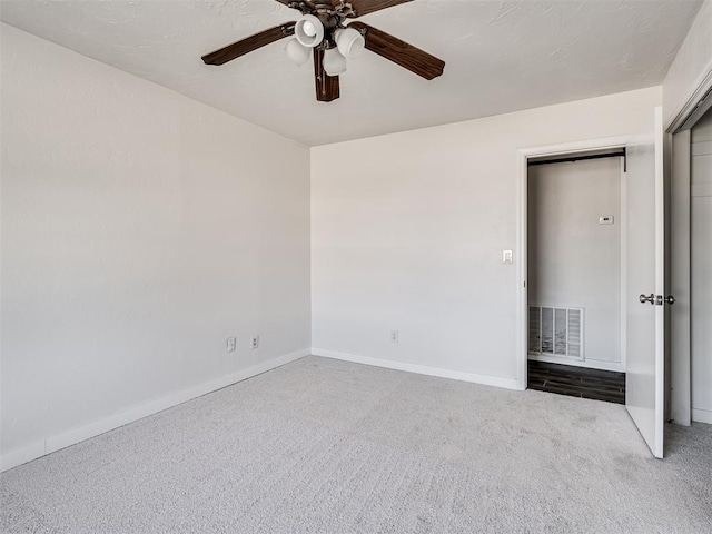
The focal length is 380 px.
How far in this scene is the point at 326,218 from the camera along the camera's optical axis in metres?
4.16

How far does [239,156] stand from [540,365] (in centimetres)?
356

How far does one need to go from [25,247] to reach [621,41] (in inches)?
136

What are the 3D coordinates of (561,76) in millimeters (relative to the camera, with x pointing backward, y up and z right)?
(-2512, 1260, 1356)

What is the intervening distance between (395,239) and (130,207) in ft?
7.39

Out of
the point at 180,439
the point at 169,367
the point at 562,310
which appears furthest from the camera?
the point at 562,310

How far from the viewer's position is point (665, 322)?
8.45 feet

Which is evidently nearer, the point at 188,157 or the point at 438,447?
the point at 438,447

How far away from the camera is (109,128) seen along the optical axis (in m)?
2.42

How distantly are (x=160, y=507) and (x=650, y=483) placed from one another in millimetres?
2311

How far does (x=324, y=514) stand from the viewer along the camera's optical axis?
5.43ft

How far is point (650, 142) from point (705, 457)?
1.78 metres

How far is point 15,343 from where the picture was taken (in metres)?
2.02

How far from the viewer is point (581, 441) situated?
2285 millimetres

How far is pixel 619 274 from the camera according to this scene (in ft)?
12.2

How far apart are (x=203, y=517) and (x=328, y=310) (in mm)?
2629

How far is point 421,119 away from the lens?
131 inches

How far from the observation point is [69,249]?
2232mm

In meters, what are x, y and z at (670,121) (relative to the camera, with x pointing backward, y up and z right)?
(-2.41, 0.92, 1.99)

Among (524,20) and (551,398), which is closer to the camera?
(524,20)

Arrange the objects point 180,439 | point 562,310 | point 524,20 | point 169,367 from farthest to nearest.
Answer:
point 562,310, point 169,367, point 180,439, point 524,20

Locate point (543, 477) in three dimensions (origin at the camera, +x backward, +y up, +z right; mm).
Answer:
(-1915, -1062, 944)
